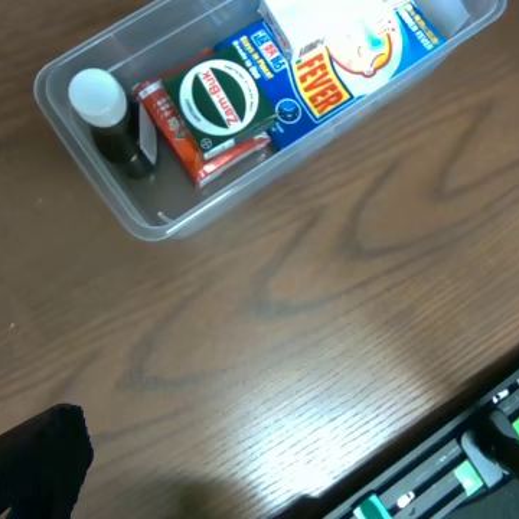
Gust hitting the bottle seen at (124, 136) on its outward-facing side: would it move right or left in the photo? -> Right
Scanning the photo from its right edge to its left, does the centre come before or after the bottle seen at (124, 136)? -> Before
